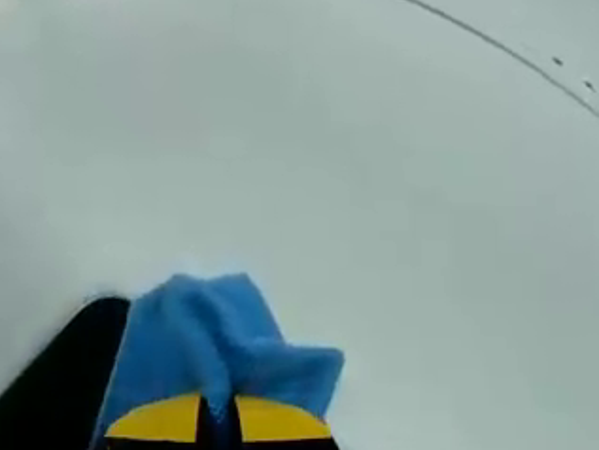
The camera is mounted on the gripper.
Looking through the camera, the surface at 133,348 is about 122 mm away.
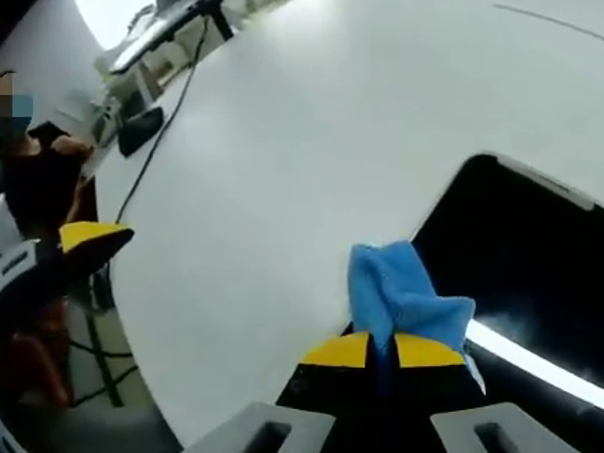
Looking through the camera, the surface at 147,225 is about 277 mm away.
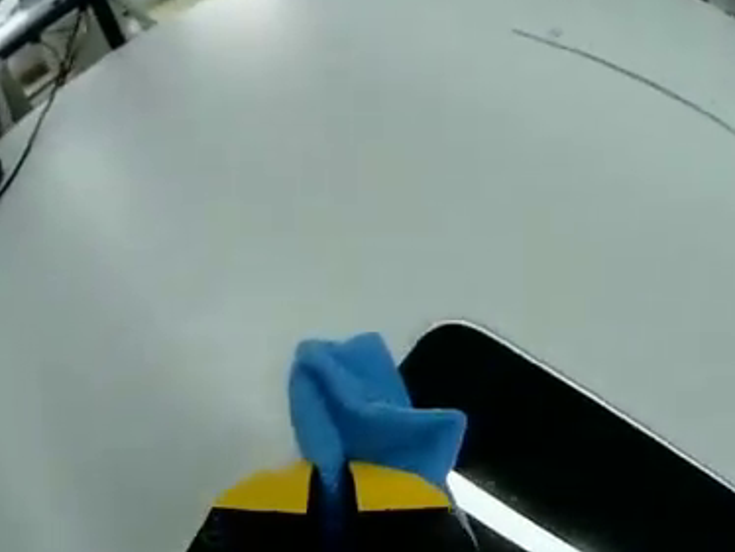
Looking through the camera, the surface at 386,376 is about 126 mm away.
